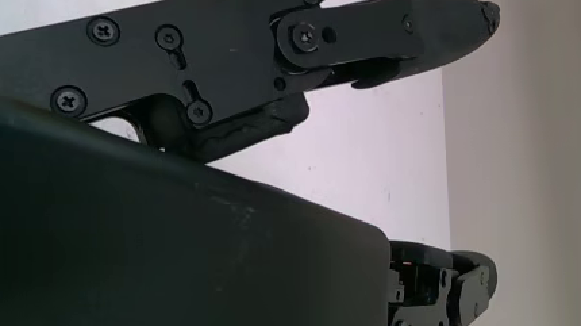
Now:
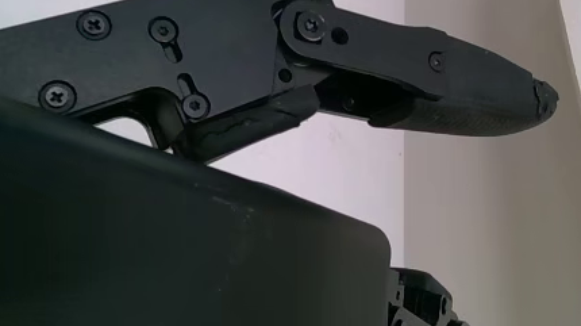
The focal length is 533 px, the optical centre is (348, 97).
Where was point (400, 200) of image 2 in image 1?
[440, 154]
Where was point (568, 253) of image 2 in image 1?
out of view
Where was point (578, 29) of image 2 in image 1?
out of view
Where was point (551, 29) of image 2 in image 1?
out of view
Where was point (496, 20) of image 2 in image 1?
out of view
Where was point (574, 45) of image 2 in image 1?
out of view
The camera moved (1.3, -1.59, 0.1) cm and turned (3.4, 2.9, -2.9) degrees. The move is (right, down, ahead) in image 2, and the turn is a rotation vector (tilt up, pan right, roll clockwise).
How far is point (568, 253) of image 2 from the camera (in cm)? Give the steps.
In image 1: out of view, so can't triangulate
Depth by eye ≈ 62.5 cm
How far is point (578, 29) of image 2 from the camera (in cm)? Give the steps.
In image 1: out of view, so can't triangulate
Depth by eye ≈ 61.8 cm
